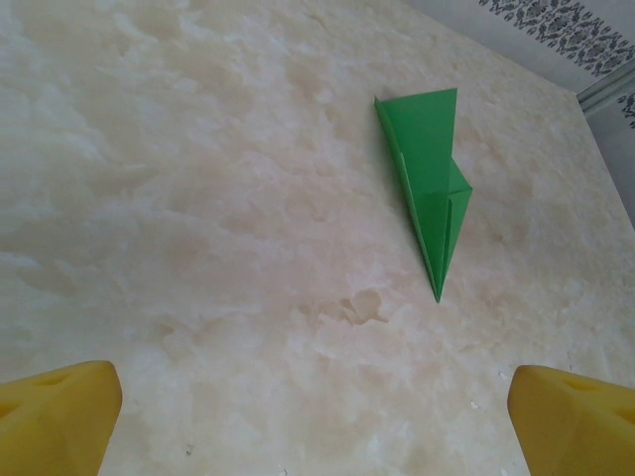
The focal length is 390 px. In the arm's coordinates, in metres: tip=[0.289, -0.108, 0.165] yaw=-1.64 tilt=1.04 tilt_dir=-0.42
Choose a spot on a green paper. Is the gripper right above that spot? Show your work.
Green paper: at (418, 123)
Going straight down, the gripper lands at: (169, 415)
Gap right in the image ~ 0.173 m
Gap up in the image ~ 0.258 m
Image right, in the arm's axes = (cos(yaw), sin(yaw)) = (cos(-1.64), sin(-1.64)) = (-0.069, -0.998)
Image up, in the arm's axes = (-sin(yaw), cos(yaw)) = (0.998, -0.069)
Move = gap right * image right + gap up * image up = 0.173 * (-0.069, -0.998) + 0.258 * (0.998, -0.069) = (0.246, -0.190) m
Target = tip + move = (0.289, -0.108) + (0.246, -0.190) = (0.535, -0.298) m
Length of the move = sqrt(0.246**2 + (-0.190)**2) = 0.311 m
Lined up (within 0.02 m)? 0.311 >= 0.02, so no
